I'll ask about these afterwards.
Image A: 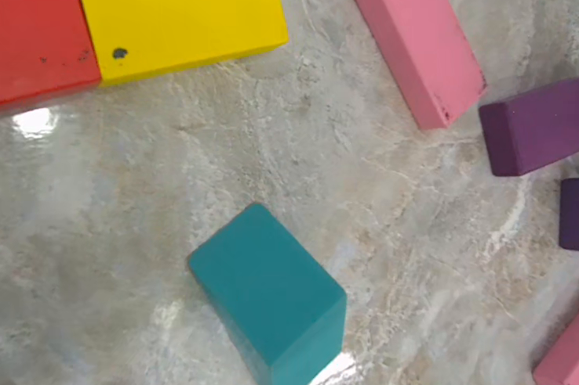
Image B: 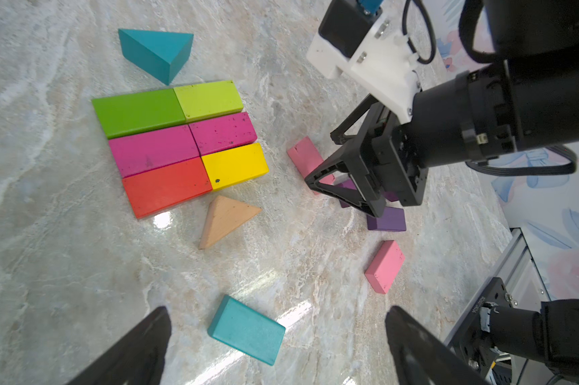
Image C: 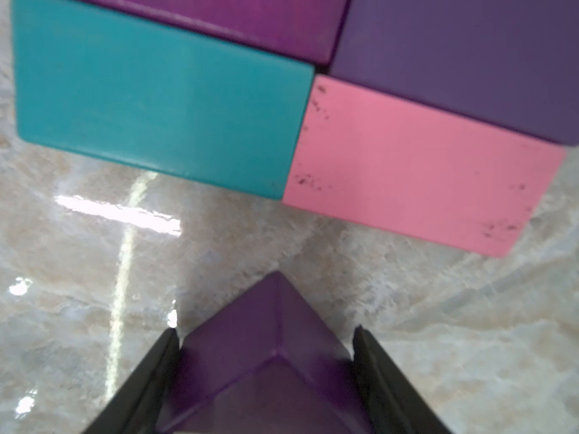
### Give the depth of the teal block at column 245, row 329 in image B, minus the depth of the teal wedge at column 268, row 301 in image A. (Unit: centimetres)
3.3 cm

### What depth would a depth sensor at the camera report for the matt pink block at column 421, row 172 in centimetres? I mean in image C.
6.8 cm

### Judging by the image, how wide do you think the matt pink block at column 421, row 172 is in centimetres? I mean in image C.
2.9 cm

